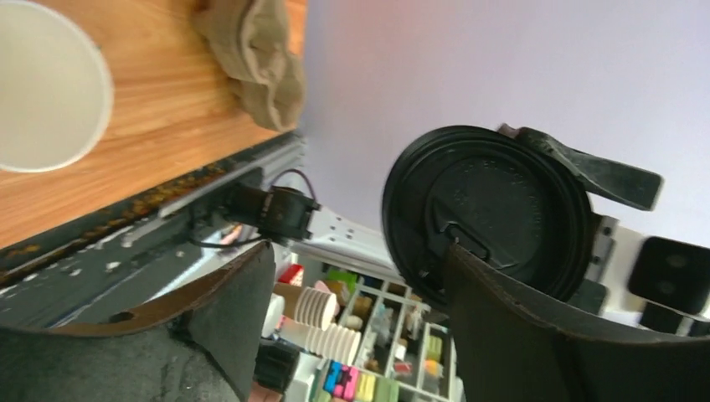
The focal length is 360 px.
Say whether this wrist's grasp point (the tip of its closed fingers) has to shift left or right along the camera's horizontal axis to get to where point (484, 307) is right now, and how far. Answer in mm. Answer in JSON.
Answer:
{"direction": "right", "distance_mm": 37}

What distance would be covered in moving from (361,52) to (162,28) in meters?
0.452

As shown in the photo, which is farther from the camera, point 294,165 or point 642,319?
point 294,165

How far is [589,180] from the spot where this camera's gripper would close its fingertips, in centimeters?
13.7

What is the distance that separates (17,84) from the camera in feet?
0.622

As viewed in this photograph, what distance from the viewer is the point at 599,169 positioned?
7.95 inches

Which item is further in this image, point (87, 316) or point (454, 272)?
point (87, 316)

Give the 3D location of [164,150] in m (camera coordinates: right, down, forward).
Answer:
(-0.242, -0.067, 0.442)

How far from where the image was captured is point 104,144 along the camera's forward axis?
358 mm

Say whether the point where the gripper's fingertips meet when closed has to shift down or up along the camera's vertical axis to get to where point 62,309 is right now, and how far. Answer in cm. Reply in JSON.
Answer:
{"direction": "down", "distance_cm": 8.8}

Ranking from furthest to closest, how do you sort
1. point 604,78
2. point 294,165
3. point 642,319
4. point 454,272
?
point 294,165
point 604,78
point 642,319
point 454,272

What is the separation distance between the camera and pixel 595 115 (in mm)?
689

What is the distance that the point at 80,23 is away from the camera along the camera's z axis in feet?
1.010

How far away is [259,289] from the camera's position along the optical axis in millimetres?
134

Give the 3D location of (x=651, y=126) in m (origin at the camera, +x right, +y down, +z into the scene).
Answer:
(0.544, -0.147, 0.670)

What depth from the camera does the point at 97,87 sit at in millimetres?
225

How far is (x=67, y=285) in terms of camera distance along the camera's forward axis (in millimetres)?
358

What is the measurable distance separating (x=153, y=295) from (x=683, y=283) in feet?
1.794

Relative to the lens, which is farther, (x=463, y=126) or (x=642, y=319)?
(x=642, y=319)

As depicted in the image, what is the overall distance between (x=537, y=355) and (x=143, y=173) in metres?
0.452

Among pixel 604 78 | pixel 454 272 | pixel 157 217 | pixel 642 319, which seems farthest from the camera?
pixel 604 78

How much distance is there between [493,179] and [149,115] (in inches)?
15.30

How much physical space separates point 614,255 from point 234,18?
16.48 inches

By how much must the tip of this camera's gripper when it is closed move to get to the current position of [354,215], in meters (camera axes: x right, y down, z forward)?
(-0.016, 0.011, 0.771)

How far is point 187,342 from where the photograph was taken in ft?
0.252

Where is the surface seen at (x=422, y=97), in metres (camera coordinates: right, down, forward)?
(0.129, -0.227, 0.766)

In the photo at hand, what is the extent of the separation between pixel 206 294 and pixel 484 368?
0.080 meters
